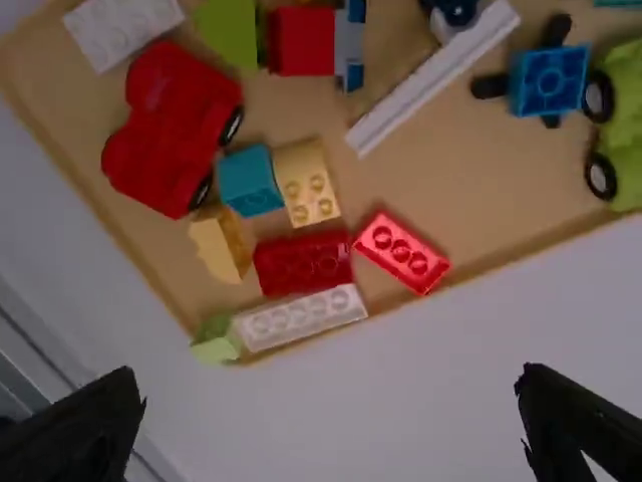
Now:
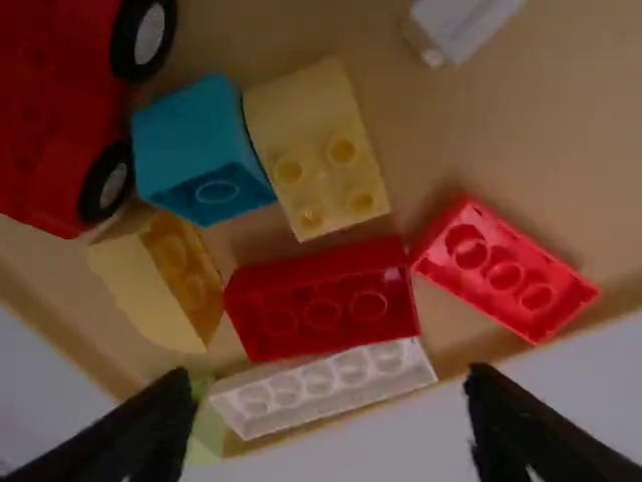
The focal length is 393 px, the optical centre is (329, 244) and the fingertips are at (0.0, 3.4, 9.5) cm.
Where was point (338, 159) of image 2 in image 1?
[316, 188]
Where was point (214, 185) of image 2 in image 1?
[255, 196]
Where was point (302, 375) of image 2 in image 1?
[290, 309]
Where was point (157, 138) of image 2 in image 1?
[231, 174]
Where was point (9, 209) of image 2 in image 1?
[153, 204]
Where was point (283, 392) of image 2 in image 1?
[278, 321]
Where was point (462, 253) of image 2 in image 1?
[379, 241]
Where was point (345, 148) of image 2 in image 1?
[319, 183]
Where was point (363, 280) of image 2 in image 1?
[325, 250]
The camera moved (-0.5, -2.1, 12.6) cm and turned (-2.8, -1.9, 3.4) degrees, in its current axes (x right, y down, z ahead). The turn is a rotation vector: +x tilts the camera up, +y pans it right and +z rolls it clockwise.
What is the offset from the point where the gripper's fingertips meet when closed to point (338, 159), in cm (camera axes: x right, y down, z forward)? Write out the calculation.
Same point in image 1: (316, 188)
Lens distortion: small, but there's too little parallax to triangulate reliably
Estimated depth ≈ 11.3 cm
Right of the camera = (x - centre x) × depth / focal length = (338 - 329) × 11.3 / 393 = 0.3 cm
Down from the camera = (y - centre y) × depth / focal length = (159 - 244) × 11.3 / 393 = -2.4 cm
From the fingertips = (right, down, depth) - fingertips = (0.3, -2.4, 11.3) - (0.0, 3.4, 9.5) = (0.3, -5.8, 1.8) cm
Would the fingertips close on that exact spot? no
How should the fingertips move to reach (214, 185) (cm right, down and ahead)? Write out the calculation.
Same point in image 1: (255, 196)
Lens distortion: small
Corrected for the turn = (255, 196) rotated by (2.8, 1.9, -3.4) degrees = (265, 181)
Parallax in x = 265 - 214 = 51 px
Pixels from centre = 265 - 329 = -64 px
Depth = (focal length × move right - pixels from centre × move ahead) / parallax = (393 × (-0.5) - (-64) × 12.6) / 51 = (-196.5 - (-806.4)) / 51 = 609.9 / 51 = 12.0 cm
Right of the camera = (x - centre x) × depth / focal length = (214 - 329) × 12.0 / 393 = -3.5 cm
Down from the camera = (y - centre y) × depth / focal length = (185 - 244) × 12.0 / 393 = -1.8 cm
From the fingertips = (right, down, depth) - fingertips = (-3.5, -1.8, 12.0) - (0.0, 3.4, 9.5) = (-3.5, -5.2, 2.5) cm
Would the fingertips close on that exact spot? no
